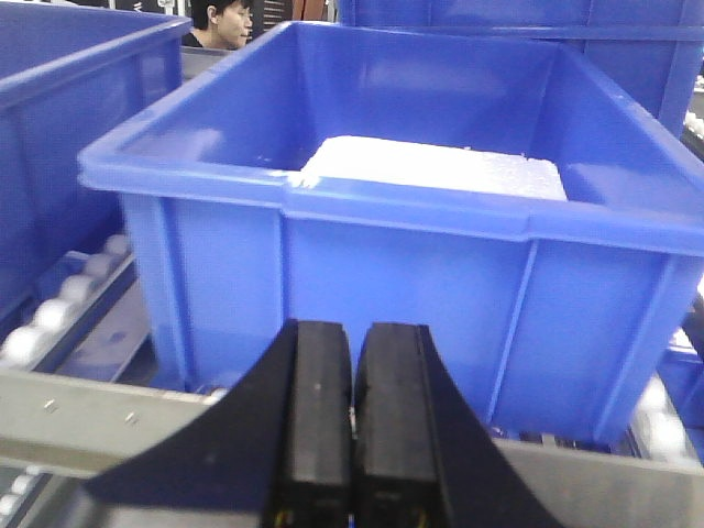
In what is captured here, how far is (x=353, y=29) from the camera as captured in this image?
0.682 meters

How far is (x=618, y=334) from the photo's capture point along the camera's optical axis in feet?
1.010

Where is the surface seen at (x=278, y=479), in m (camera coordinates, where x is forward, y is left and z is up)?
(0.071, 0.008, -0.031)

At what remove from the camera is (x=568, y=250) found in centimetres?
28.1

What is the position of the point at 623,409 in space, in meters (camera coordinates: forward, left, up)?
(0.333, -0.173, -0.104)

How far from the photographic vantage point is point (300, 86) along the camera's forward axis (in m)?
0.714

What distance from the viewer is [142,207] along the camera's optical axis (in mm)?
303

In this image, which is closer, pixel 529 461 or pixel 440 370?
pixel 440 370

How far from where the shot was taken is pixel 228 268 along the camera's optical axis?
319mm

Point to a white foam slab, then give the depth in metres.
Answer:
(429, 169), 0.541 metres

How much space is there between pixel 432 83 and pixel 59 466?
0.567 metres

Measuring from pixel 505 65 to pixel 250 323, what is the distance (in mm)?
492

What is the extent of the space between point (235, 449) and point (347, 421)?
0.021 meters

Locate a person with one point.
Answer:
[226,22]

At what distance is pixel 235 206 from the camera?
0.293m

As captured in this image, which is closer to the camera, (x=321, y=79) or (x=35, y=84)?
(x=35, y=84)

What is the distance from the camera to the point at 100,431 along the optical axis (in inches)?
14.80

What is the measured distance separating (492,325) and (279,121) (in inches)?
15.65

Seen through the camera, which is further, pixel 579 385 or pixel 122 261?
pixel 122 261
